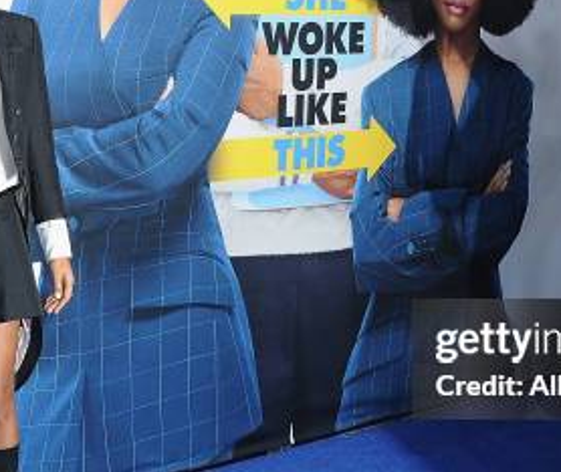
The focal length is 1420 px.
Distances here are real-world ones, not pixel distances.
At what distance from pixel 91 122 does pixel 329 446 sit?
1399mm

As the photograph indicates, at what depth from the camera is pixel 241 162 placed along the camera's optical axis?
170 inches

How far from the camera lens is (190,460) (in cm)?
429

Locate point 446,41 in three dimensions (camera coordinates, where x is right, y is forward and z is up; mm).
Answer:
(571, 4827, 668)

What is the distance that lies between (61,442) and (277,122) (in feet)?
3.90

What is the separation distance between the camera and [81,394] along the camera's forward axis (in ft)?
13.1

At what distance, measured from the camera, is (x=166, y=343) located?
13.6 feet

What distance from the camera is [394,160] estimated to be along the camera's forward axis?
15.6 feet

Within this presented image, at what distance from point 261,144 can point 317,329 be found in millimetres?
666

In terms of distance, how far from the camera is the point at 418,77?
188 inches

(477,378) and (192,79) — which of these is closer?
(192,79)

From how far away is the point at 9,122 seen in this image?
10.5 feet

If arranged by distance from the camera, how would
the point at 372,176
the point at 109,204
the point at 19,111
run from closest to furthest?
the point at 19,111 < the point at 109,204 < the point at 372,176

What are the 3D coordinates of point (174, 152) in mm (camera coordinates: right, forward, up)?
(-307, 4104, 243)

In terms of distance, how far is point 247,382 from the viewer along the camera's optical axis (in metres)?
4.42

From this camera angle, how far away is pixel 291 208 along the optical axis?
446 cm

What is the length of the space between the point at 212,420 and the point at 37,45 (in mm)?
1475

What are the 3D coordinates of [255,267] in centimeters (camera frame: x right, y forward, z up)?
(-8, 439, -10)

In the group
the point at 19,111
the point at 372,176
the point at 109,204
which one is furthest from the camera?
the point at 372,176

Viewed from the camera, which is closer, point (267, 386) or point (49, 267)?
point (49, 267)

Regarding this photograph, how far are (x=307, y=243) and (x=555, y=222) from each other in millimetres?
1209

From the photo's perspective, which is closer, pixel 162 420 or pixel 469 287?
pixel 162 420

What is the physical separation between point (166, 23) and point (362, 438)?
156 cm
